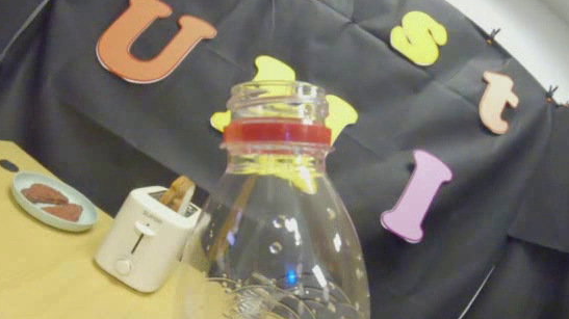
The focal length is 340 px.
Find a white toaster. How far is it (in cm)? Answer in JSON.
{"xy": [140, 247], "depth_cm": 52.5}
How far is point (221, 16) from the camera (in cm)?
88.0
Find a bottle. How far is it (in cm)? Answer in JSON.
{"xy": [270, 278], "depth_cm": 8.4}
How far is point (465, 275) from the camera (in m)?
0.967
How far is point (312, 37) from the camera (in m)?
0.916
